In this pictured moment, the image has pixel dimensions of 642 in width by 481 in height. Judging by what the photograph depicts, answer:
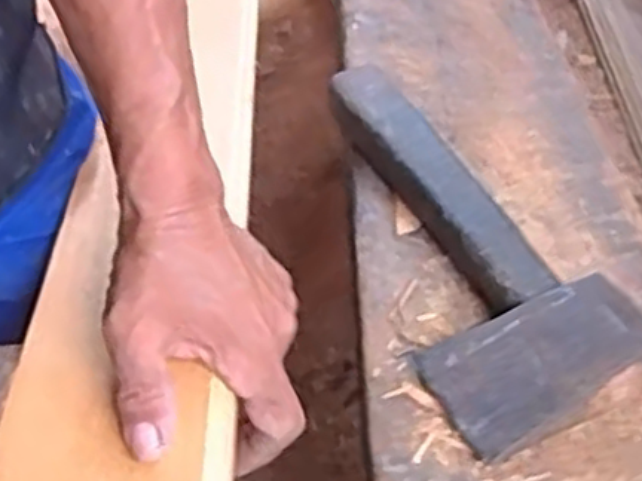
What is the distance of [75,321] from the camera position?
48.4cm

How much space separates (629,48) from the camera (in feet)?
3.310

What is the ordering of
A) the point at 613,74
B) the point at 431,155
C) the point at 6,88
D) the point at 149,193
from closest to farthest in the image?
1. the point at 149,193
2. the point at 6,88
3. the point at 431,155
4. the point at 613,74

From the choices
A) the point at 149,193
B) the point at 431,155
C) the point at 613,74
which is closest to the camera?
the point at 149,193

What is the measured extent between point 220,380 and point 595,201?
0.965ft

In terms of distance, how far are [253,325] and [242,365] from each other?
20mm

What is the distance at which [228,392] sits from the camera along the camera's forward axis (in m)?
0.456

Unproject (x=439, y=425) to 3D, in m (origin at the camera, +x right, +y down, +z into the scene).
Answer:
(0.058, 0.091, 0.476)

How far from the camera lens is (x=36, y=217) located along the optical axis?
556mm

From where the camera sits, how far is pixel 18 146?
0.542 metres

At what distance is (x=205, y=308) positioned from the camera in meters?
0.446

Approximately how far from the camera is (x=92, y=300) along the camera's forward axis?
495mm

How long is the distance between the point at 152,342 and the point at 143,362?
11mm

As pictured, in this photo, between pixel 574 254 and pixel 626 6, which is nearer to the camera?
pixel 574 254

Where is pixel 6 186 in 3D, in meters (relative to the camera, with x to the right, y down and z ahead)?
(-0.178, -0.031, 0.540)

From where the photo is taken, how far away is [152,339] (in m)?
0.432

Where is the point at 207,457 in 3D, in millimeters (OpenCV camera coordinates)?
(-50, 96, 426)

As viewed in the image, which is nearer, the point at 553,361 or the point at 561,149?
the point at 553,361

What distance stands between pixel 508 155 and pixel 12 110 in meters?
0.333

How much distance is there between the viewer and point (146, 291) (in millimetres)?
438

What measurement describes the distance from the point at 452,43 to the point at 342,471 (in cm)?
61.3

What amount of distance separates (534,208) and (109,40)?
30.4cm
